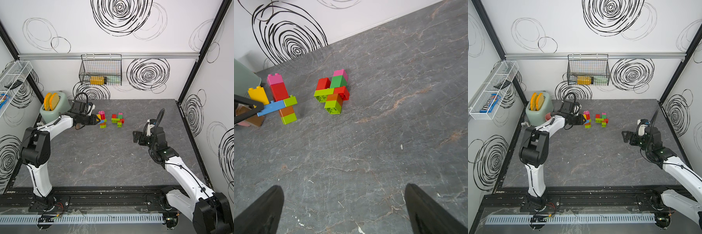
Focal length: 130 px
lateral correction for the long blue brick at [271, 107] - left
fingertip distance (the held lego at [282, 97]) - 29.7 cm
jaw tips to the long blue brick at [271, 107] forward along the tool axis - 22.8 cm
